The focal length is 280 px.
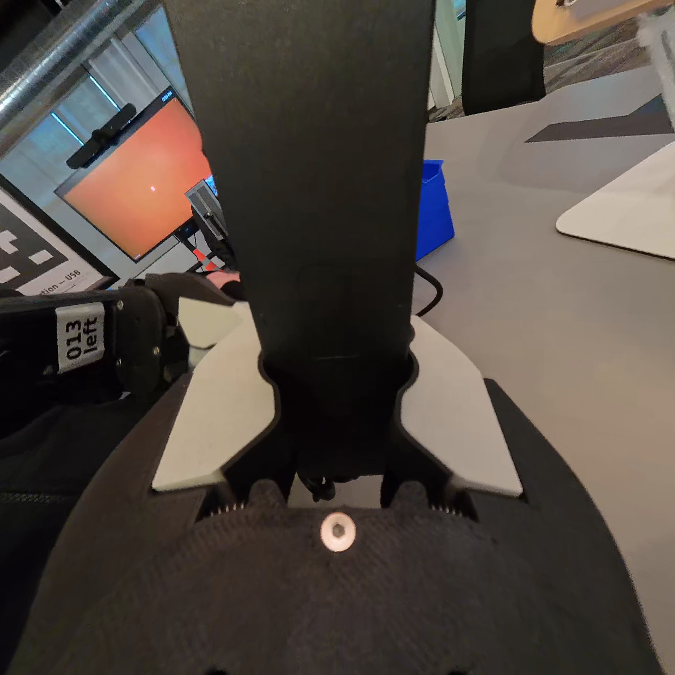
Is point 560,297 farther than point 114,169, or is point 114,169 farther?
point 114,169

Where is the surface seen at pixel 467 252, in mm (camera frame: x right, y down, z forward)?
(169, -111, 368)

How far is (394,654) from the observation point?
0.038m

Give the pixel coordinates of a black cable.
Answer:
(439,291)

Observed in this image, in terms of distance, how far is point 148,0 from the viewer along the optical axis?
3324 millimetres

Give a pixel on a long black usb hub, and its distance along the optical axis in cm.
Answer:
[310, 164], 6.1 cm

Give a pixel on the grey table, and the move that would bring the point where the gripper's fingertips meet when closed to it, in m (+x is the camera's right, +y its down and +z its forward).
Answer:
[547, 347], offset (0.167, 0.018, 0.082)

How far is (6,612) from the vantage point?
182 millimetres

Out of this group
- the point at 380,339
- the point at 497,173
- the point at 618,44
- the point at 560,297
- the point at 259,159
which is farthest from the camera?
the point at 618,44

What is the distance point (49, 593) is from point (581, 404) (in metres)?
0.250

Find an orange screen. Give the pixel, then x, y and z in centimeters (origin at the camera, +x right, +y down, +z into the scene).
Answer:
[135, 197], at (-226.0, -156.5, 316.3)

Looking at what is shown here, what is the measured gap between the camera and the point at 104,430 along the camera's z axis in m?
0.291

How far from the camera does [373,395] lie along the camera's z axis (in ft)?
0.316

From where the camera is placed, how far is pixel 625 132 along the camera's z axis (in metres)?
0.357

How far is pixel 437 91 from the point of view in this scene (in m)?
4.247

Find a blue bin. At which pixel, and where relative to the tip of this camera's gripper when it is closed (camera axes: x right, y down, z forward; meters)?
[434, 208], offset (0.128, -0.161, 0.231)

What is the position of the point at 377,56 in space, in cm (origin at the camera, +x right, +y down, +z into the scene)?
(0.7, -5.1, 5.1)

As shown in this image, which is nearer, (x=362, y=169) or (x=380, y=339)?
(x=362, y=169)

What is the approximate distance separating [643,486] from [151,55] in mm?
5668

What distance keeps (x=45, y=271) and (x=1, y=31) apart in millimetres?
4813

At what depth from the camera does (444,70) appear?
4.015 m

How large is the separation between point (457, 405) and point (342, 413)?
39 mm
